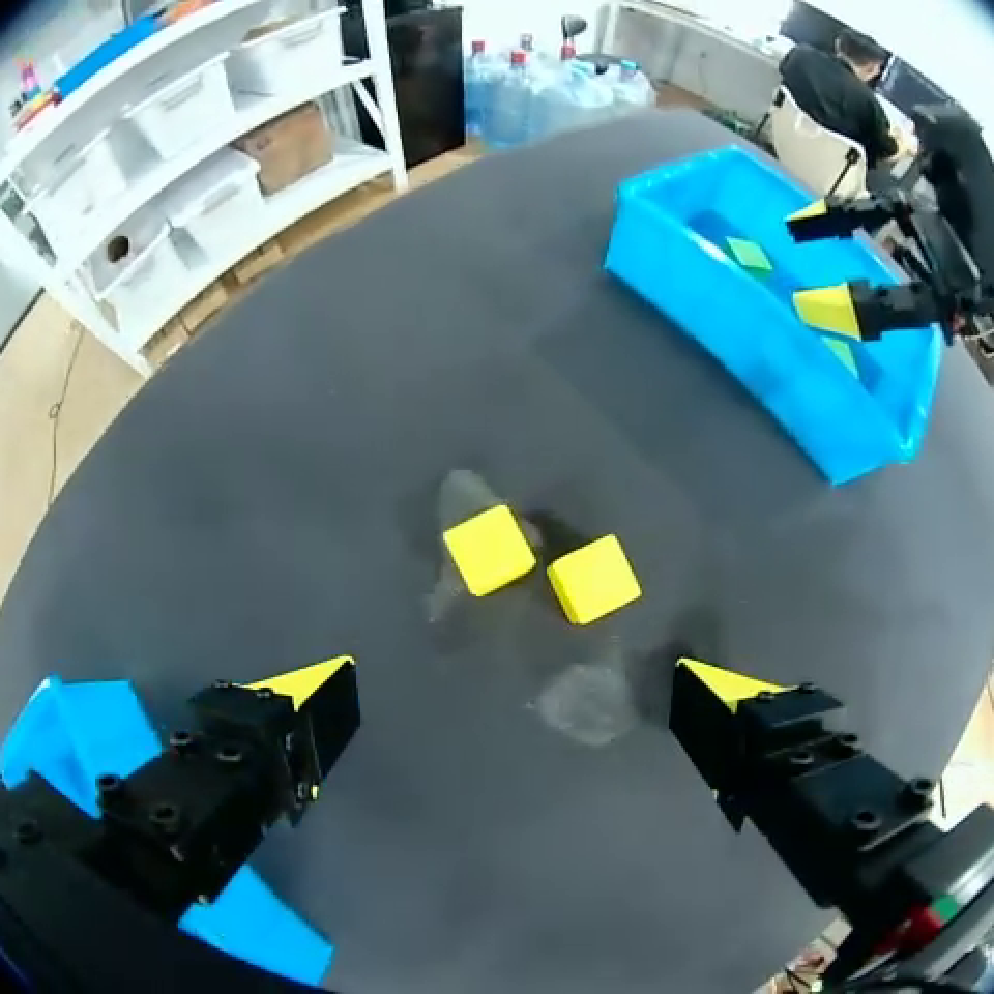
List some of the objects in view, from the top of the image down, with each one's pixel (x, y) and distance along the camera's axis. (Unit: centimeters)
- white shelf: [353, 164], 108.0 cm
- green block: [746, 253], 23.9 cm
- brown cardboard box: [259, 261], 109.3 cm
- brown cardboard box: [210, 301], 105.5 cm
- brown cardboard box: [174, 334], 102.7 cm
- blue plastic bin: [856, 408], 17.9 cm
- yellow cube: [489, 549], 18.4 cm
- yellow cube: [591, 582], 18.3 cm

